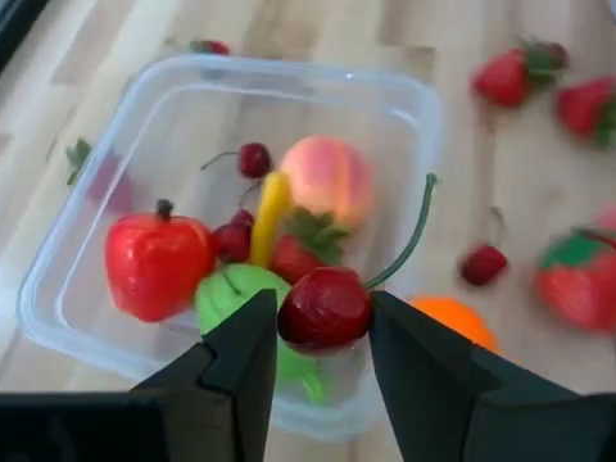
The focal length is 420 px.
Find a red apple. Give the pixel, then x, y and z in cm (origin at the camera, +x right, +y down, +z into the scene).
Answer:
(149,262), at (-7.8, 1.5, 20.0)

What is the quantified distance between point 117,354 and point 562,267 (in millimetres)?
235

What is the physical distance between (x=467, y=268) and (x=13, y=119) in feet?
1.178

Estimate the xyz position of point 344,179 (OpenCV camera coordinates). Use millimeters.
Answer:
(19, -27, 218)

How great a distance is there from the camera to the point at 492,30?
31.1 centimetres

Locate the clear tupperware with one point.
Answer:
[51, 277]

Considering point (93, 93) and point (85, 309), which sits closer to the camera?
point (85, 309)

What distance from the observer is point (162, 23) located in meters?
0.356

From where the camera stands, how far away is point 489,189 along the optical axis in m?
0.257

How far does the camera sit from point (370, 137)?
281 mm

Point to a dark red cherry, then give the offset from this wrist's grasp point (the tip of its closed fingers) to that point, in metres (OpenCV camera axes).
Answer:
[320, 306], offset (-0.001, -0.002, -0.009)

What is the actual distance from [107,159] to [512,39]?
0.287 m

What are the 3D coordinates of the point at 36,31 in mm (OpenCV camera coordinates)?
(-253, -186, 371)

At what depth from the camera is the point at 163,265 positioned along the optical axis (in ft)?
0.662

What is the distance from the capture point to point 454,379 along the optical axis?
0.208 ft

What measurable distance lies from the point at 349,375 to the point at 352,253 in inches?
2.71

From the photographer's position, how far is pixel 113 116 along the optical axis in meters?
0.315

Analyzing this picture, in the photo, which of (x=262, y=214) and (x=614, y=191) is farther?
(x=614, y=191)

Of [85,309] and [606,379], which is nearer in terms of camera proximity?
[606,379]

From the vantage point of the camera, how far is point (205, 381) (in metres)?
0.059
